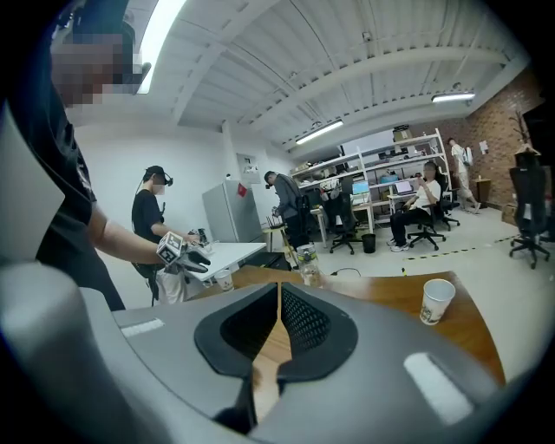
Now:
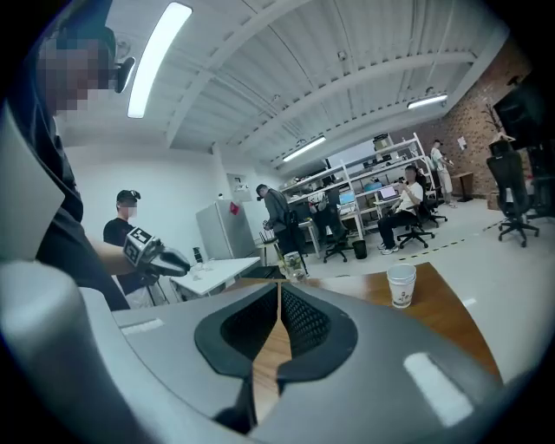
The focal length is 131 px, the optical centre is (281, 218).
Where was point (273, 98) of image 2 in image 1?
[290, 75]
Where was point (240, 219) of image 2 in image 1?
[248, 202]
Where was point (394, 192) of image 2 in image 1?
[409, 188]
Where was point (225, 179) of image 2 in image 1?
[234, 159]
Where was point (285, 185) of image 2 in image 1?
[296, 169]
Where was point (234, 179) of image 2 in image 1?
[244, 159]
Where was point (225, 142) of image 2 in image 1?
[235, 121]
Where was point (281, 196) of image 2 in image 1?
[292, 181]
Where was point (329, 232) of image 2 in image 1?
[338, 222]
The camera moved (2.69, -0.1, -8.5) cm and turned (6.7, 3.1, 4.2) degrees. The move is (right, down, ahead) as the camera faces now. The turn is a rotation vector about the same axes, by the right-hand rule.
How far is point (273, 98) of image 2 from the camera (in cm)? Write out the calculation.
Same point in image 1: (290, 75)
Lens distortion: too large to triangulate
Depth ≈ 165.6 cm
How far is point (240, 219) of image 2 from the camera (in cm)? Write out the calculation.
Same point in image 1: (248, 202)
Lens distortion: small
Without the rotation = (248, 202) rotated by (-6.7, -3.1, -4.2) degrees = (240, 220)
Shift in y = 220 - 219 = 1 px, too small to triangulate
Depth ≈ 183.9 cm
